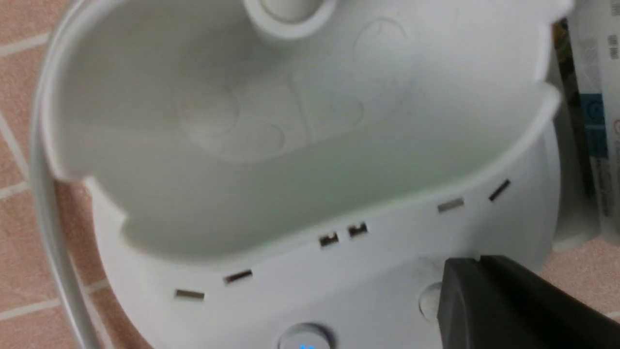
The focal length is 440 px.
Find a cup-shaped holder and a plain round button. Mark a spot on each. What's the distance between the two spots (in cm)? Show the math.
Cup-shaped holder: pixel (290, 121), depth ≈ 11.8 cm
Plain round button: pixel (427, 303), depth ≈ 13.1 cm
Gap across the image ≈ 6.6 cm
Depth gap = 13.1 − 11.8 = 1.3 cm
Straight-line distance = √(gap across the image² + depth gap²) = √(6.6² + 1.3²) = 6.7 cm
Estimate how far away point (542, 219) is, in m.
0.132
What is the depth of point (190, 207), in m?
0.084
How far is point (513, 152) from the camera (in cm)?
6.7
